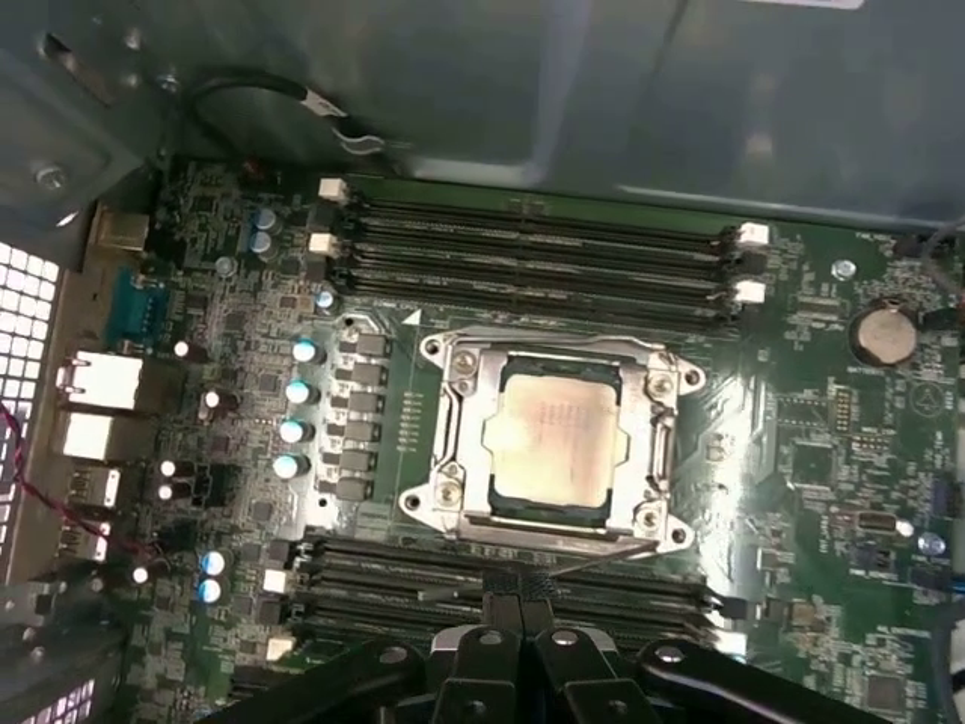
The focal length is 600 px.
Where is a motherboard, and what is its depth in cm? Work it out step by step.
Position in the image: (463, 391)
Opposite edges: (158, 441), (954, 442)
Apparent size = sqrt((954 - 158)**2 + (442 - 441)**2) = 796 px
Real size ~ 29.1 cm
Distance = focal length * real size / apparent size = 600 * 29.1 / 796 = 21.9 cm
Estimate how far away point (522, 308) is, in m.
0.221
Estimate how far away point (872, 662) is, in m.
0.205
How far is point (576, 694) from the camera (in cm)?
9.3
